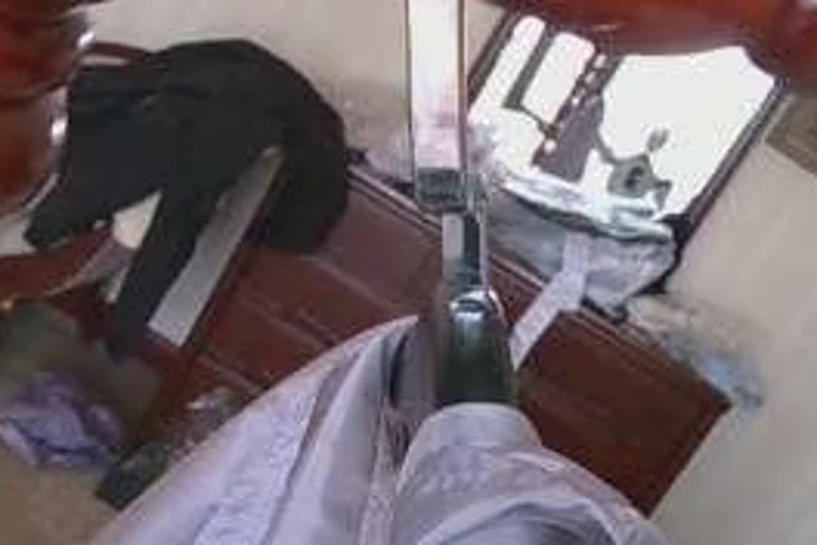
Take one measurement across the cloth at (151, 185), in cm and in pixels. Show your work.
Real size ≈ 69.2 cm
Edge pixels: (40, 246), (317, 96)
Apparent size = sqrt((317 - 40)^2 + (246 - 96)^2) = 315 px
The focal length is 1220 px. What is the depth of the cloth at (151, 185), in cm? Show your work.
Distance = focal length * real size / apparent size = 1220 * 69.2 / 315 = 268.0 cm
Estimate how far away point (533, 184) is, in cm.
294.4
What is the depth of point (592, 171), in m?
3.158
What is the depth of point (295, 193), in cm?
275.2
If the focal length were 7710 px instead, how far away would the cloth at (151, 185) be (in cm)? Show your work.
Distance = focal length * real size / apparent size = 7710 * 69.2 / 315 = 1693.8 cm
